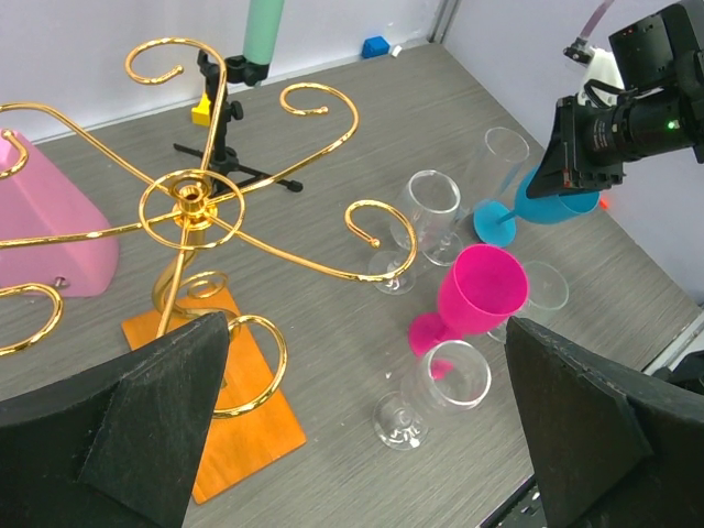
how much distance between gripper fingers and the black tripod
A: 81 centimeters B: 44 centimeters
B: 44 centimeters
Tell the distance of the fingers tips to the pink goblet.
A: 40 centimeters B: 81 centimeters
A: 40 centimeters
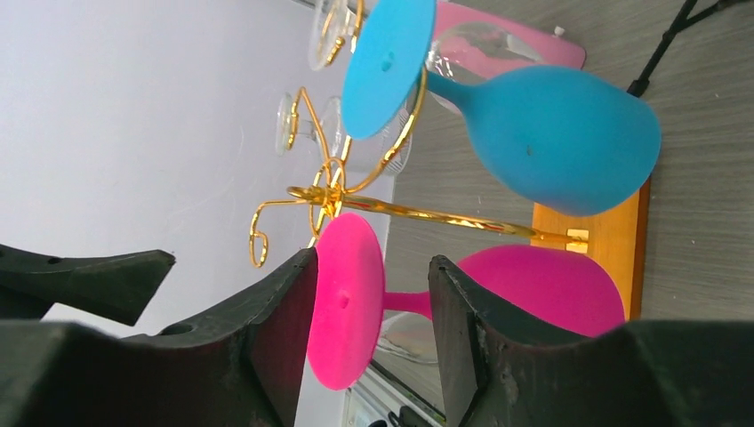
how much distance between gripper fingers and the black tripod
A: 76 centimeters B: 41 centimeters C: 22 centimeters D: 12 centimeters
B: 41 centimeters
